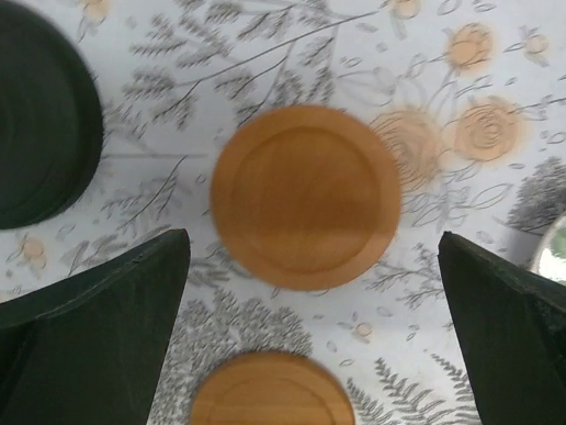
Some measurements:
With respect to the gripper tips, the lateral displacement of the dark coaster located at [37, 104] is 12.3 centimeters left.
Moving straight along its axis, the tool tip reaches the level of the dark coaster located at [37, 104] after 6.7 centimeters.
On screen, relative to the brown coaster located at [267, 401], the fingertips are higher.
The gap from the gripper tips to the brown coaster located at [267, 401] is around 12.3 centimeters.
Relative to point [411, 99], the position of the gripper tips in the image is lower.
